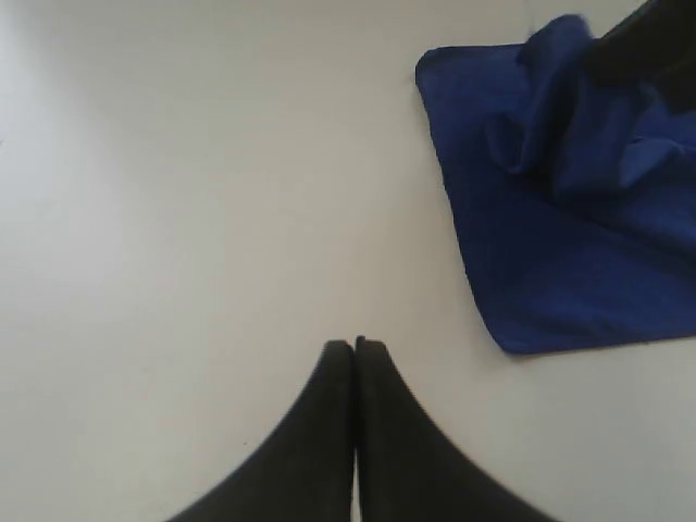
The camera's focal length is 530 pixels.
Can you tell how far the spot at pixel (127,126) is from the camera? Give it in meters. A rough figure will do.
0.48 meters.
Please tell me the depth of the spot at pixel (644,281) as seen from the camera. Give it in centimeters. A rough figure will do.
38 centimeters.
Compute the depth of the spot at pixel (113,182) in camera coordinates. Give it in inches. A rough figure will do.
18 inches.
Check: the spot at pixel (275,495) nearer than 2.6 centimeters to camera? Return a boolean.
False
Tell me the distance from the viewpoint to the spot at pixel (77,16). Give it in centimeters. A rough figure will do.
56 centimeters.
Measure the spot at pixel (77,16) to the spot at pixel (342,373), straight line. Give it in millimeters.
593 millimeters.
